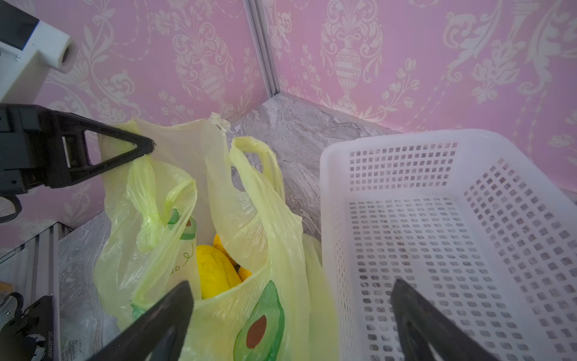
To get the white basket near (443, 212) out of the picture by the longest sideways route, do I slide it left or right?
left
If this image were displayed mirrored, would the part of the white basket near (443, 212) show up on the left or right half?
left
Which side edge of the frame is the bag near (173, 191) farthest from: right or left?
right
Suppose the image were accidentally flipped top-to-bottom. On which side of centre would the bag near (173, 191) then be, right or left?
left
